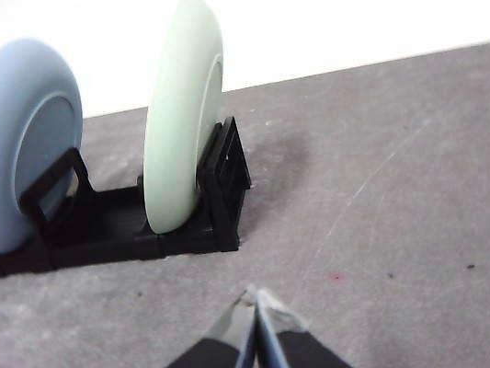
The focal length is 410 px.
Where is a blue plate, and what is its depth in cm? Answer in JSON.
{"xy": [14, 148], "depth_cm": 32.3}
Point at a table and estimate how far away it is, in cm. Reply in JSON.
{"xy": [397, 212], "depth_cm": 35.3}
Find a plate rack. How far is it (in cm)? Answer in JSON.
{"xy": [122, 225], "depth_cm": 42.7}
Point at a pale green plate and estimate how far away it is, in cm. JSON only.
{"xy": [178, 114], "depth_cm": 27.7}
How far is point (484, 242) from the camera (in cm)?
30.3
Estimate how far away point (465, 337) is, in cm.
24.3
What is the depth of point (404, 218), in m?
0.344
